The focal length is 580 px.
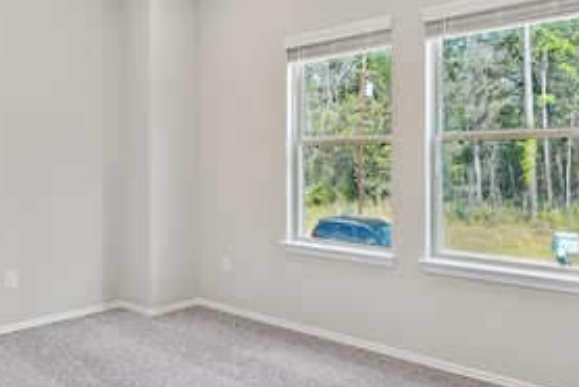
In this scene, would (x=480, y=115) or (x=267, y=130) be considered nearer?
(x=480, y=115)

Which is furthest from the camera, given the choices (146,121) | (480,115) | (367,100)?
(146,121)

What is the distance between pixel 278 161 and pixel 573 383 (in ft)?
7.71

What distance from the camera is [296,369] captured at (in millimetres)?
3348

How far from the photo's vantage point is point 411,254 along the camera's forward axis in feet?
11.3

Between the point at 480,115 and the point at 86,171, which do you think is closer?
the point at 480,115

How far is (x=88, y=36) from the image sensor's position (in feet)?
14.8

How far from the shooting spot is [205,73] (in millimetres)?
4714

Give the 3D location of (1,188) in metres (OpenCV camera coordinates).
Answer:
(-1.97, -0.04, 4.11)

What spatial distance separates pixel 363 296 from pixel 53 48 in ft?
9.37

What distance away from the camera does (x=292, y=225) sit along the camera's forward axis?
4.20m

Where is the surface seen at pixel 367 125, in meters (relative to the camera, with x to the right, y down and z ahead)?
(0.52, -0.45, 3.77)

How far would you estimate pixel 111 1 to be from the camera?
4650mm

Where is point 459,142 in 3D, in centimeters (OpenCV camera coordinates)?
(98, -29, 327)

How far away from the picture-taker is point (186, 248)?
474 cm

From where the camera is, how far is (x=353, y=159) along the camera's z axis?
12.7ft

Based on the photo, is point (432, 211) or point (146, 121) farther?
point (146, 121)

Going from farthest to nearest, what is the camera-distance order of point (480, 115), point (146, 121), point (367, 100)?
point (146, 121)
point (367, 100)
point (480, 115)

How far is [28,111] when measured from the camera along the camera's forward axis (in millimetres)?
4213

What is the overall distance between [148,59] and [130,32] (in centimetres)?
37

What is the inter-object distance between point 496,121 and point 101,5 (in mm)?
3188

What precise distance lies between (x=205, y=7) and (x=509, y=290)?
3211 millimetres

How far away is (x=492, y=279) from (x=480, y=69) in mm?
1153
